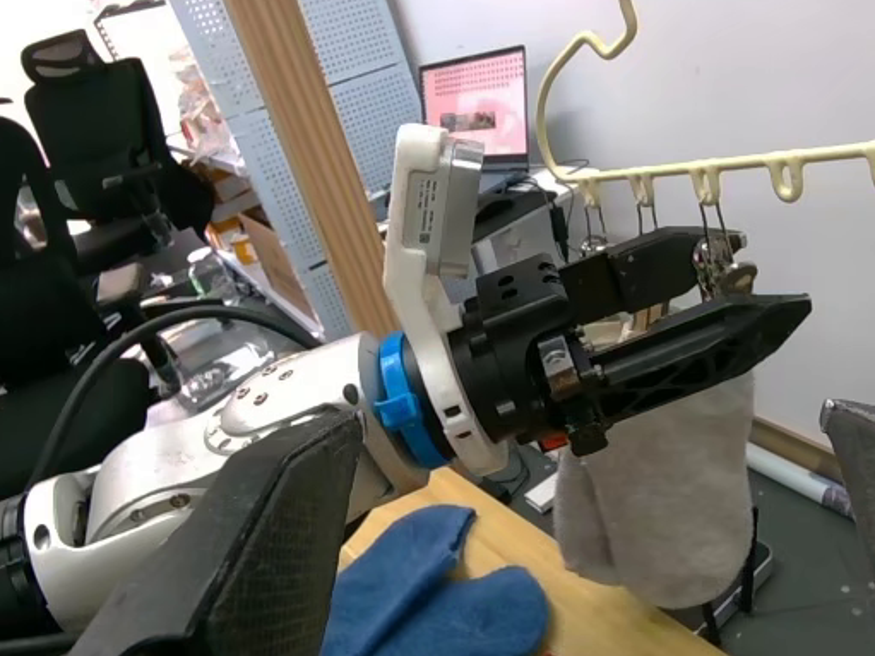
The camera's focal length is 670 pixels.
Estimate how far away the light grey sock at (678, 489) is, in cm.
35.6
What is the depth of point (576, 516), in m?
0.36
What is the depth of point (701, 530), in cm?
35.2
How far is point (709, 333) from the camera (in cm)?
21.2
